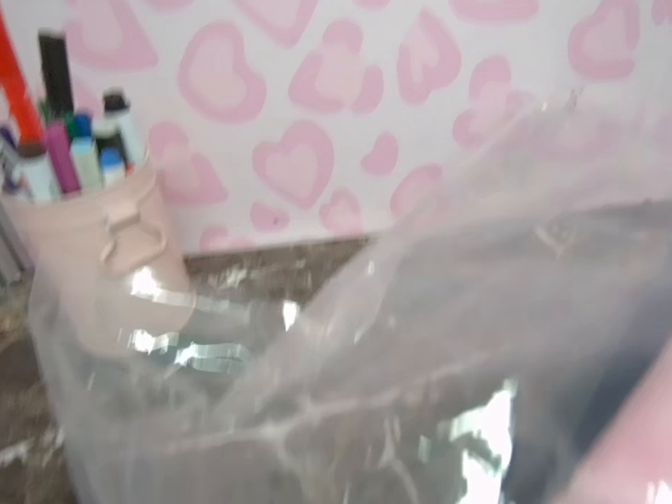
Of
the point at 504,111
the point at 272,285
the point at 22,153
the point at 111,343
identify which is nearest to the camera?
the point at 22,153

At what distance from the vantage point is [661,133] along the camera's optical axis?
1.485 feet

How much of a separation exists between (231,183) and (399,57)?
0.178 m

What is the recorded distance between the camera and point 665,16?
40.9cm

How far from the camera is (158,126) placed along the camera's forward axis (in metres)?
0.428

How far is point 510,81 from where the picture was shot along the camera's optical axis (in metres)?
0.427

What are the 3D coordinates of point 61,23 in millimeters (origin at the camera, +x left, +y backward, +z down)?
(212, -389, -162)

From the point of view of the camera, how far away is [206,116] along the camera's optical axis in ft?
1.398

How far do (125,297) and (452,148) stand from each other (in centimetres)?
30.3

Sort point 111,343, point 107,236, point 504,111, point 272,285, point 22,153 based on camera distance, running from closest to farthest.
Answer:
point 22,153 → point 107,236 → point 111,343 → point 272,285 → point 504,111

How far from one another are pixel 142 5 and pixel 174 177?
12.8 centimetres

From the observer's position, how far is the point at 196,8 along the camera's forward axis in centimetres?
39.0

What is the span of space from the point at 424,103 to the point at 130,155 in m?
0.246

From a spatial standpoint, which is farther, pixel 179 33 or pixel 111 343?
pixel 179 33

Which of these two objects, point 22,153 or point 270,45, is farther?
point 270,45

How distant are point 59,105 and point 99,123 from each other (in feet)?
0.110

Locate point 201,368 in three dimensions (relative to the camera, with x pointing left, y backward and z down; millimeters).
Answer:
(91, -313, 75)

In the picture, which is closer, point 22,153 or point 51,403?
point 22,153

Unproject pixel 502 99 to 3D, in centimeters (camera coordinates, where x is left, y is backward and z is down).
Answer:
(-14.3, -43.3, -12.0)

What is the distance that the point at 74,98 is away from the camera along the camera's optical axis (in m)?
0.412

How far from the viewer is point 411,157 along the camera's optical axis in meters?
0.452

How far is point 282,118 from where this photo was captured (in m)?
0.431

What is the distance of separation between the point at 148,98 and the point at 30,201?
0.166 metres
